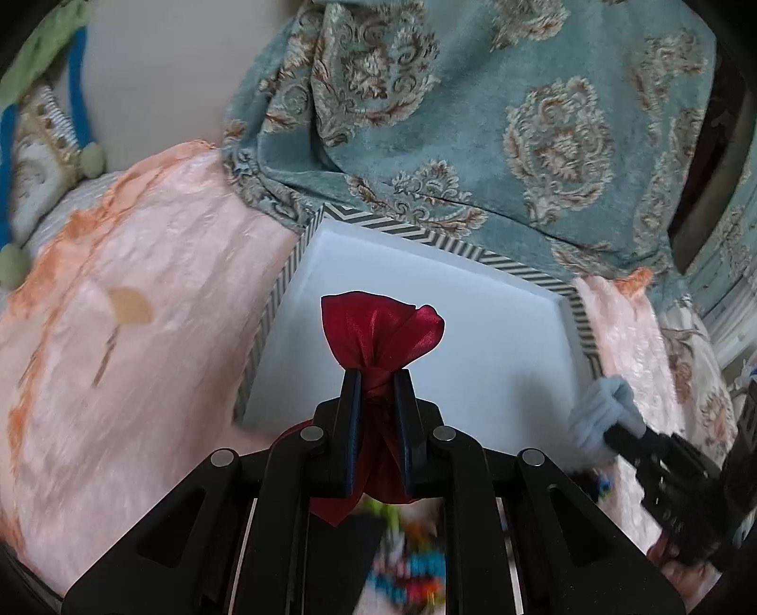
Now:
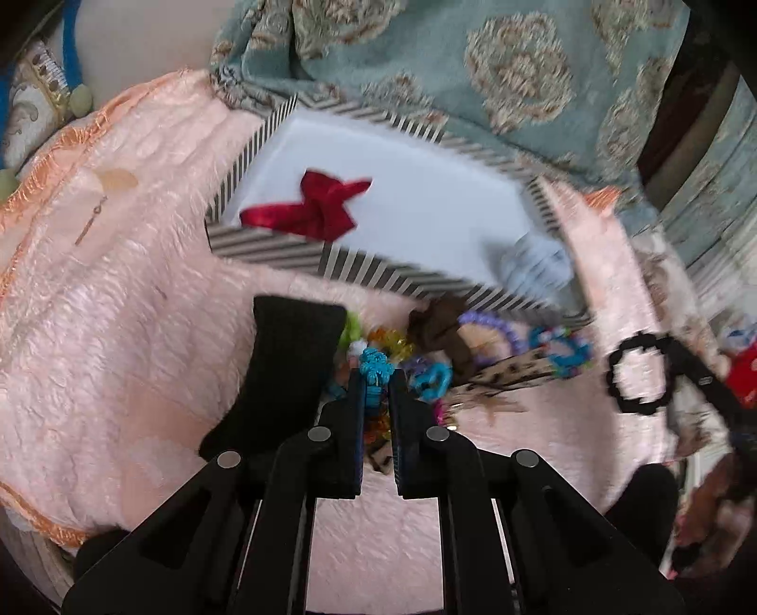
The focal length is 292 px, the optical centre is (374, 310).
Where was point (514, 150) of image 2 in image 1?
[551, 242]
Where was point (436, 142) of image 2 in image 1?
[476, 260]
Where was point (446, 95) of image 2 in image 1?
[484, 187]
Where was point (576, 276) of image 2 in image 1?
hidden
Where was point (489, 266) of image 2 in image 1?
[524, 418]
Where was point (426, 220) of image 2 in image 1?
[464, 374]
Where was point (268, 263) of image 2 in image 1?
hidden
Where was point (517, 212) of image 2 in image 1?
[555, 332]
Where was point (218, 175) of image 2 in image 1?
[240, 328]
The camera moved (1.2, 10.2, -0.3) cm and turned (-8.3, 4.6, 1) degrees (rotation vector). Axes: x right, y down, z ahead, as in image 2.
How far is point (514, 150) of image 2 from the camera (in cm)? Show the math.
Match in image 1: (551, 242)
Lens distortion: too large to triangulate
Estimated depth ≈ 40.0 cm
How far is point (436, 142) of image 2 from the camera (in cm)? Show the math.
Match in image 1: (476, 260)
Lens distortion: too large to triangulate
Estimated depth ≈ 31.0 cm
